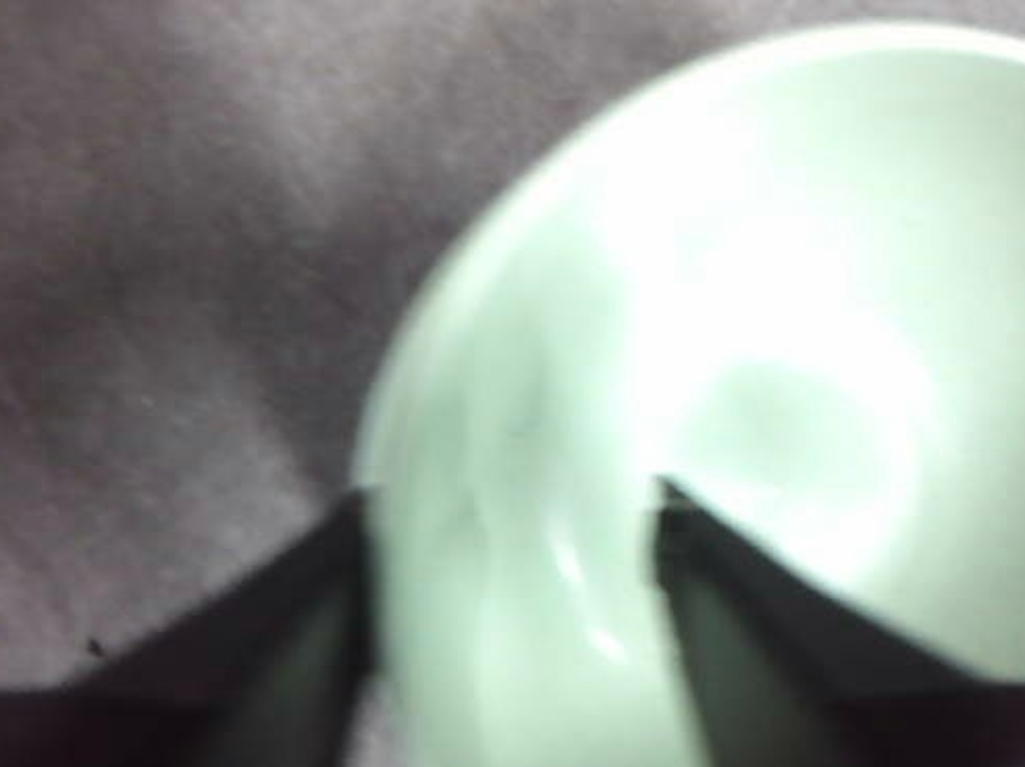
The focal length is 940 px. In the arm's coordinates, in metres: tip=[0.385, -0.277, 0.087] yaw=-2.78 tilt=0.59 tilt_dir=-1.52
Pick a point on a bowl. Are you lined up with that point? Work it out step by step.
Bowl: pixel (820, 422)
Where the gripper would land: (488, 508)
Gap right in the image ~ 0.078 m
Gap up in the image ~ 0.017 m
Image right, in the arm's axes = (cos(yaw), sin(yaw)) = (cos(-2.78), sin(-2.78)) = (-0.935, -0.354)
Image up, in the arm's axes = (-sin(yaw), cos(yaw)) = (0.354, -0.935)
Move = gap right * image right + gap up * image up = 0.078 * (-0.935, -0.354) + 0.017 * (0.354, -0.935) = (-0.067, -0.044) m
Goal = tip + move = (0.385, -0.277) + (-0.067, -0.044) = (0.318, -0.321) m
Distance to move = sqrt((-0.067)**2 + (-0.044)**2) = 0.080 m
Lined up (within 0.02 m)? 0.080 >= 0.02, so no
